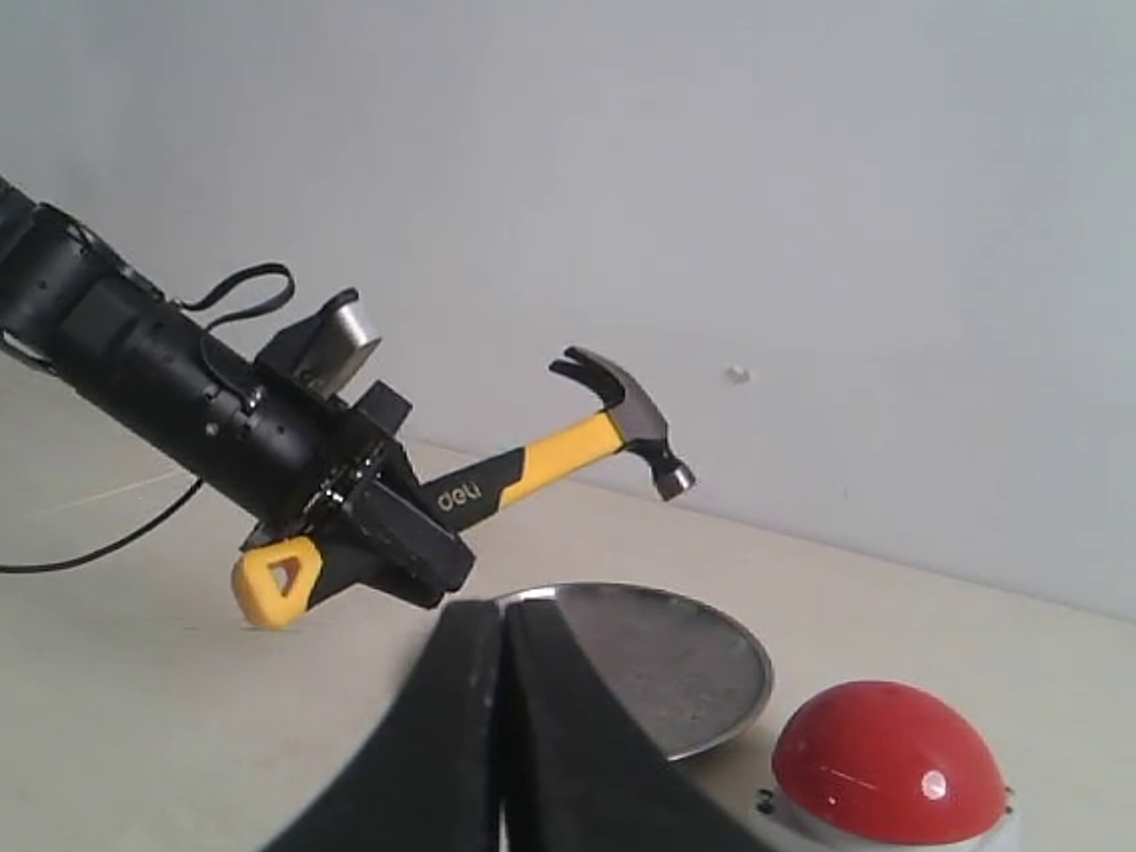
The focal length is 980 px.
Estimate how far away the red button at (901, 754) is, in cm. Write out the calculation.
Physical span ≈ 6.6 cm
Edge pixels: (860, 837), (931, 696)
Apparent span = √((931 - 860)² + (837 - 696)²) = 158 px
Distance = focal length × physical span / apparent span = 980 × 6.6 / 158 = 40.9 cm
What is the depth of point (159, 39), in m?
1.171
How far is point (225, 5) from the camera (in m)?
1.071
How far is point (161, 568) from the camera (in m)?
0.758
